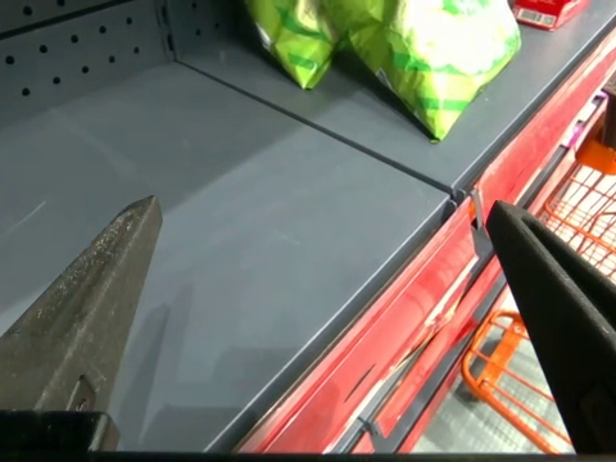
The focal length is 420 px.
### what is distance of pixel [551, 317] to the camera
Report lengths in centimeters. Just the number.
9.4

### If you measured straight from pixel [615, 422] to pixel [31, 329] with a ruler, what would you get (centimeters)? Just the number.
10.7

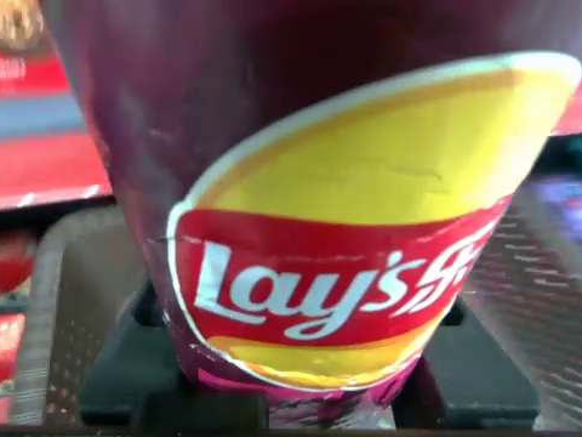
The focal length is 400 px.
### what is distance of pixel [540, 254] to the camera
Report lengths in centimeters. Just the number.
30.5

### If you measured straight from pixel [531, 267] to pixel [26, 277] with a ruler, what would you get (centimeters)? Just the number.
58.3

